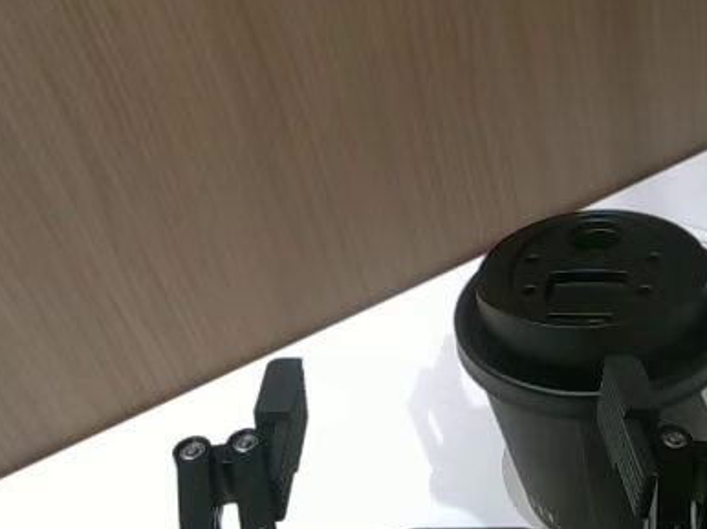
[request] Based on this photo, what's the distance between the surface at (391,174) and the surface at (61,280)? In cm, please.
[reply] about 16.4 centimeters
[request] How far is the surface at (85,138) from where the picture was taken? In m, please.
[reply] about 0.317 meters
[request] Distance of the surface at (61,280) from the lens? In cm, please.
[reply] about 34.3 centimeters
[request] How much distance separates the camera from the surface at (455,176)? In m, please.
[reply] about 0.388 meters
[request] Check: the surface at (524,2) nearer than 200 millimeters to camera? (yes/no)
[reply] no
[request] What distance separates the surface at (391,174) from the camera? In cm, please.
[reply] about 37.4 centimeters
